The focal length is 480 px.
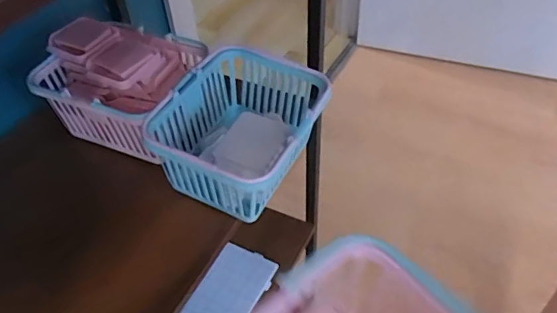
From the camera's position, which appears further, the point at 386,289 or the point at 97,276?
the point at 97,276

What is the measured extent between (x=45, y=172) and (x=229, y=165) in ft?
0.728

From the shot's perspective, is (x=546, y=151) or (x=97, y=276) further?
(x=546, y=151)

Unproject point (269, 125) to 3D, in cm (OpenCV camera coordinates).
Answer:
(-0.8, -2.8, 43.9)

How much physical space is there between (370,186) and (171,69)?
0.840m

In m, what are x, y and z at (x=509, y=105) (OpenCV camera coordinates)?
(0.669, -0.149, 1.395)

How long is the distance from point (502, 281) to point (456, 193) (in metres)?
0.256

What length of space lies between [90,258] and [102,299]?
5.2cm

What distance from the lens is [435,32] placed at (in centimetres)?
145.3

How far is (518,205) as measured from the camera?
1154 mm

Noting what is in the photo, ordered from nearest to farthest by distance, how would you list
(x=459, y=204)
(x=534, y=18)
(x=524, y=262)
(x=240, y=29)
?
(x=524, y=262), (x=459, y=204), (x=534, y=18), (x=240, y=29)

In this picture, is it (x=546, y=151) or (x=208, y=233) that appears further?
(x=546, y=151)

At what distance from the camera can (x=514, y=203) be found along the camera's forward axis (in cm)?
115.9

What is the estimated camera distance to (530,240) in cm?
107.4

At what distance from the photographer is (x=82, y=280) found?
0.418 m

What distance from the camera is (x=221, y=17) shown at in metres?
1.650

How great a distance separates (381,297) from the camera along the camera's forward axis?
302 millimetres

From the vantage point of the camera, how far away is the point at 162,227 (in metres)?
0.447

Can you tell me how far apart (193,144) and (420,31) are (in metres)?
1.157

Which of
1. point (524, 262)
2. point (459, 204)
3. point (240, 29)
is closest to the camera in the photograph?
point (524, 262)

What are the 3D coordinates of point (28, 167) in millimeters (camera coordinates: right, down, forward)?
(-259, 11, 500)

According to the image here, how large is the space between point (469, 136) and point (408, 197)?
0.286m

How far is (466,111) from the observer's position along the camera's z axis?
1.396m
